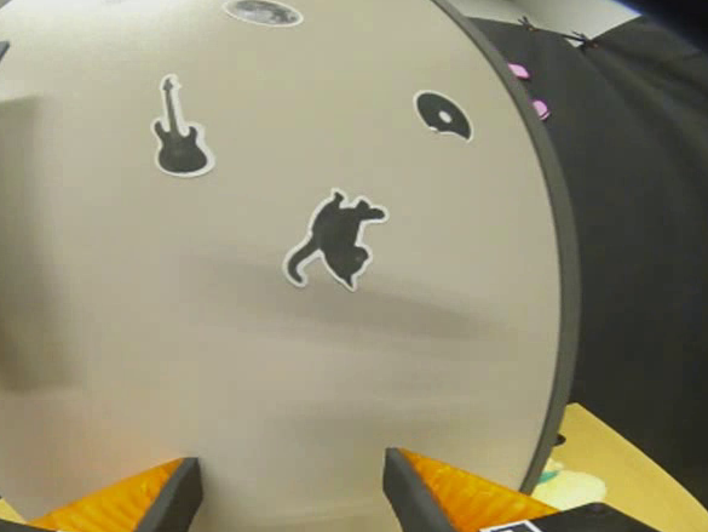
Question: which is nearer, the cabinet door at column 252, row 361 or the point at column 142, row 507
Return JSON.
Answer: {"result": "point at column 142, row 507"}

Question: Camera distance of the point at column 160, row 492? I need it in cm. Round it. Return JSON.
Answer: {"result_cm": 10}

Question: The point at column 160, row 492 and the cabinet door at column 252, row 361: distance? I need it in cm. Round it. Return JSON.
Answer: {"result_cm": 7}

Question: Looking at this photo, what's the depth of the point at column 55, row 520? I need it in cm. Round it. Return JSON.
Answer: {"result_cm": 6}

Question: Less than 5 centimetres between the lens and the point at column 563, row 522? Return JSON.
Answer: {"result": false}

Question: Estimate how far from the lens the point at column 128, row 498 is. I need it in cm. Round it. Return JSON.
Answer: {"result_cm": 9}

